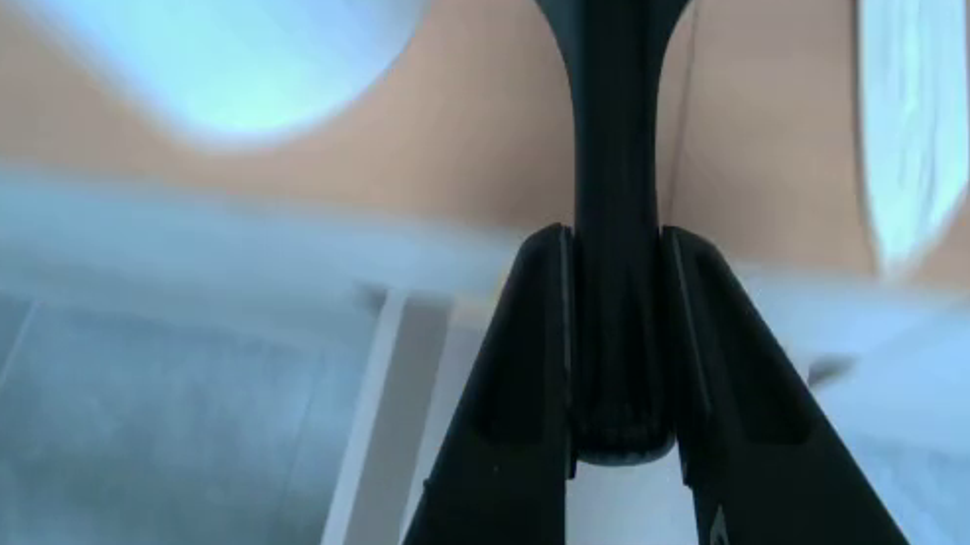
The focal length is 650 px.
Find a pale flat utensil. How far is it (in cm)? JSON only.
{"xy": [913, 89], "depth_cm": 28.2}
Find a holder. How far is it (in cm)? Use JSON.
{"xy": [241, 10], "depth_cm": 22.5}
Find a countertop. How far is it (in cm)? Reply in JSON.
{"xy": [728, 109], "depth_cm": 29.9}
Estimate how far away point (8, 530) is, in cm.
104.8
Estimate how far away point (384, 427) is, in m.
0.524
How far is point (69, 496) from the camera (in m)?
1.053
